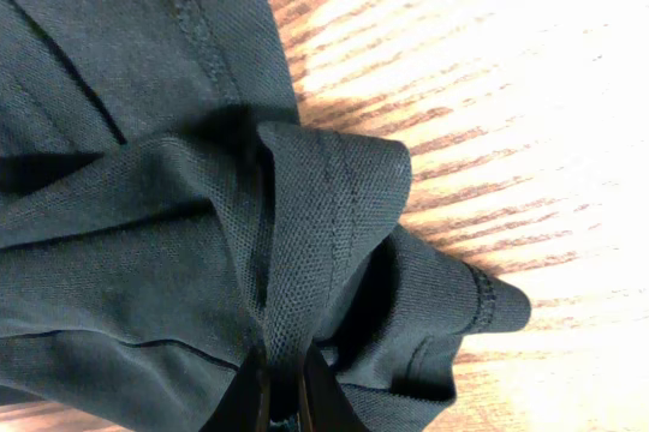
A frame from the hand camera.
[INFO] claw tip to the dark fabric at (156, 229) distance: 0.053 m
